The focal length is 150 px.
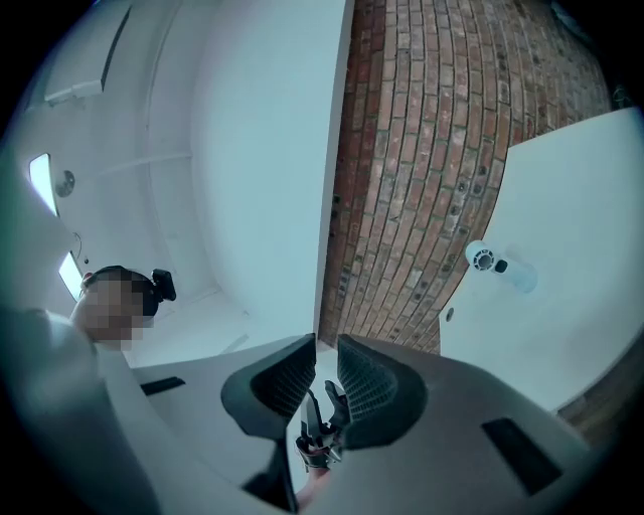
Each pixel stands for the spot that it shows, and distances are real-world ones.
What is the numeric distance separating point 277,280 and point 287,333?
594 mm

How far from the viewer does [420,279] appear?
625mm

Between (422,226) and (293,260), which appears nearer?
(422,226)

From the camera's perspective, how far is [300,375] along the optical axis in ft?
0.278

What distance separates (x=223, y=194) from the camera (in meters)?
0.976

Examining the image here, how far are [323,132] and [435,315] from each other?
96.0 cm

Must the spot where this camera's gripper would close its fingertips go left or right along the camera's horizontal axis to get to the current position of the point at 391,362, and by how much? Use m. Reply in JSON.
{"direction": "right", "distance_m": 0.041}

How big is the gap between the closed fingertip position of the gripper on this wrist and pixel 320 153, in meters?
0.606

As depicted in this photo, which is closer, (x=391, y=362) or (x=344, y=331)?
(x=391, y=362)

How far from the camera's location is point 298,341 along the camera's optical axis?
0.090m

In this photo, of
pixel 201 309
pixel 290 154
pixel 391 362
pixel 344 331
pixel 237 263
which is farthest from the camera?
pixel 201 309

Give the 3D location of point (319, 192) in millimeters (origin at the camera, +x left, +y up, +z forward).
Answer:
(15, 256, 587)

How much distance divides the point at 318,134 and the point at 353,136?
166mm

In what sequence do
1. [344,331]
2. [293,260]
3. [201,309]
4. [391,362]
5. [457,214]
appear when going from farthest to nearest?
[201,309] > [344,331] > [293,260] > [457,214] > [391,362]

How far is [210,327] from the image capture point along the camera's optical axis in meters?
1.374

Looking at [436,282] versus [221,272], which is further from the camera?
[221,272]

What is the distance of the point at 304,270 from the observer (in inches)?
31.83

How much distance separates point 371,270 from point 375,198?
34.8 centimetres

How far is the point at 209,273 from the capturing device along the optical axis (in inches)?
68.73

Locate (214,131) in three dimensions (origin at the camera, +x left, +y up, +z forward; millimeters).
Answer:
(798, 922, 787)

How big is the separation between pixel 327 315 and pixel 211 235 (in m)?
1.388

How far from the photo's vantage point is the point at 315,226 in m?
0.662

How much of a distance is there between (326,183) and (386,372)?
0.628 m

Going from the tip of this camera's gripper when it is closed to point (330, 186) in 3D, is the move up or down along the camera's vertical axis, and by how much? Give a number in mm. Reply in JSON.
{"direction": "up", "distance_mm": 352}

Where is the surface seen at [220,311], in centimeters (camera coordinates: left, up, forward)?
(120.9, -65.5, 154.5)

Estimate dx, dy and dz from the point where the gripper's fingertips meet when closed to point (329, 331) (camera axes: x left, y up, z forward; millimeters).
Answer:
(-59, -555, 1043)

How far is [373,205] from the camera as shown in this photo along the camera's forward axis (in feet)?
2.056
